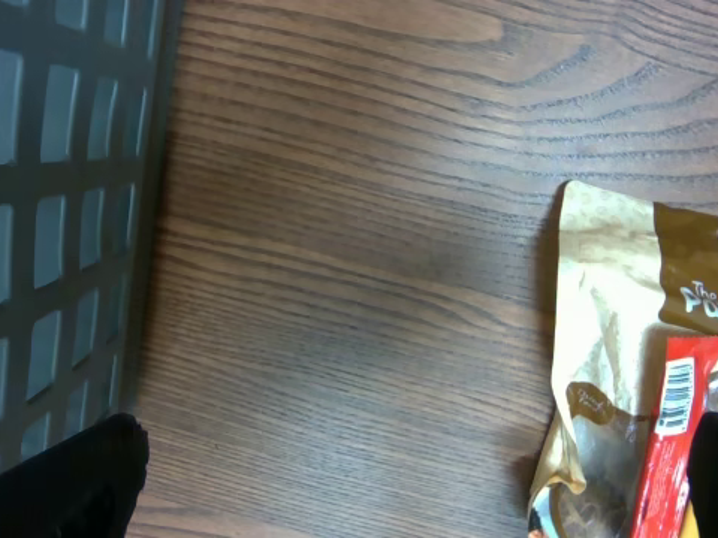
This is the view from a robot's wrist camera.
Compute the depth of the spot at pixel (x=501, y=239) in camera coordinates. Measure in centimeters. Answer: 23.1
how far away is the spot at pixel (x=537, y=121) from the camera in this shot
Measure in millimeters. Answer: 217
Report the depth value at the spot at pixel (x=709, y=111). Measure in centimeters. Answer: 20.6
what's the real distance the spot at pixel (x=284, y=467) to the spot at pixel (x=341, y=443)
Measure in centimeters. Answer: 3.6
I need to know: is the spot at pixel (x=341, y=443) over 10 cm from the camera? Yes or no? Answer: Yes.
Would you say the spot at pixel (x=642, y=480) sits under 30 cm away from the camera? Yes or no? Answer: Yes.
